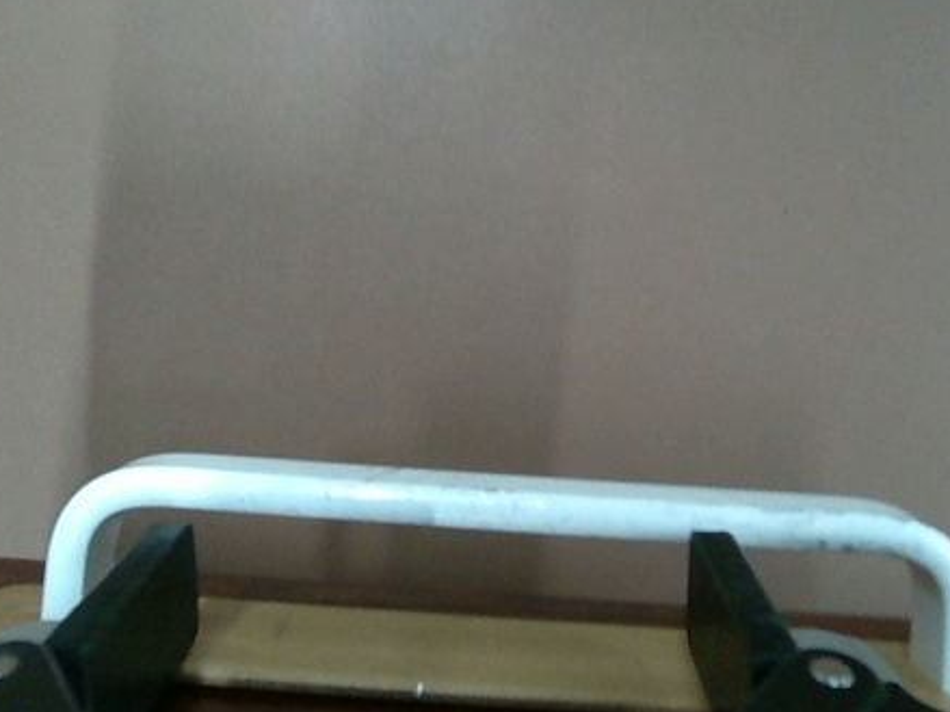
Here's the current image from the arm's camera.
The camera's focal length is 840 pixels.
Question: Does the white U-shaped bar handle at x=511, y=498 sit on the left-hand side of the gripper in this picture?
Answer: nope

